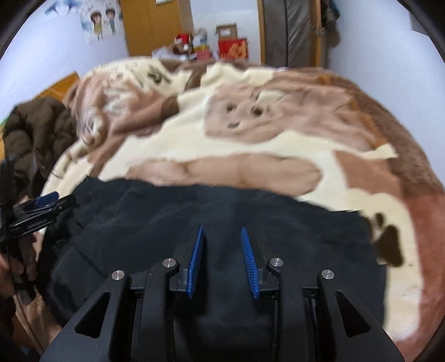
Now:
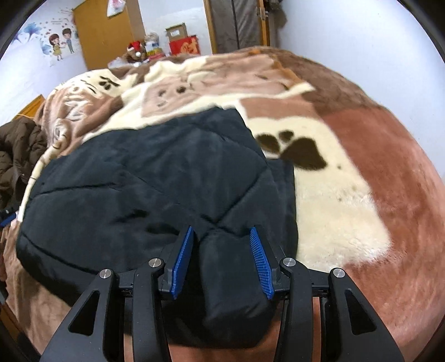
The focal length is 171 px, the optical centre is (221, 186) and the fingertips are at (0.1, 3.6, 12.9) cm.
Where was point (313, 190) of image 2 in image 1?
[391, 287]
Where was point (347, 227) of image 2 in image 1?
[401, 318]
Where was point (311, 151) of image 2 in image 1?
[395, 244]
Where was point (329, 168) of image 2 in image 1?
[404, 265]
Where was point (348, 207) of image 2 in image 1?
[406, 302]
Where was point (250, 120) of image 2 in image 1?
[349, 191]
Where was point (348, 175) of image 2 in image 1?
[414, 274]
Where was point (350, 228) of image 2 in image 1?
[402, 319]
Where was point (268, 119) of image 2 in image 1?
[364, 193]
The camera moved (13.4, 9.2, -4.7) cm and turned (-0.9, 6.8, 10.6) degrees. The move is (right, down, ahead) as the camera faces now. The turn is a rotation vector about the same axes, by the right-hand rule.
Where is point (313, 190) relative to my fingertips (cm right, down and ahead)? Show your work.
Same point in image 1: (391, 287)
Lens distortion: too large to triangulate
Estimated depth ~ 19.4 cm
Right of the camera ~ 11.6 cm
Down from the camera ~ 0.4 cm
From the fingertips = (right, down, depth) - fingertips = (11.6, 0.4, 19.4) - (0.1, 3.6, 12.9) = (11.5, -3.2, 6.5) cm
Would the fingertips close on that exact spot? no
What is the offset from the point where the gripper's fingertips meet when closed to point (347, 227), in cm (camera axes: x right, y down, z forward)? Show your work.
Same point in image 1: (401, 318)
Lens distortion: too large to triangulate
Estimated depth ~ 15.3 cm
Right of the camera ~ 14.4 cm
Down from the camera ~ 4.7 cm
From the fingertips = (right, down, depth) - fingertips = (14.4, 4.7, 15.3) - (0.1, 3.6, 12.9) = (14.3, 1.1, 2.4) cm
Would the fingertips close on that exact spot? no
